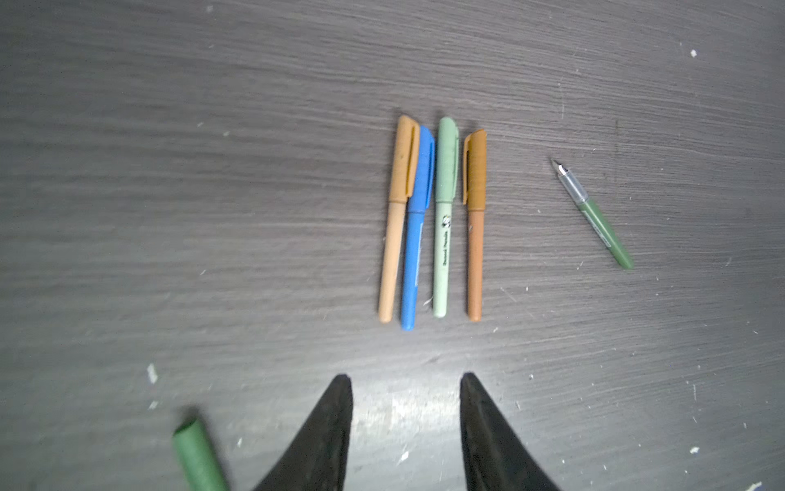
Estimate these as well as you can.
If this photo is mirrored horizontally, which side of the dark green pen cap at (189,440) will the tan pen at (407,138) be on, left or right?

left

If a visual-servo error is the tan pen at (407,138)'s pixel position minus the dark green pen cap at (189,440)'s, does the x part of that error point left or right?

right

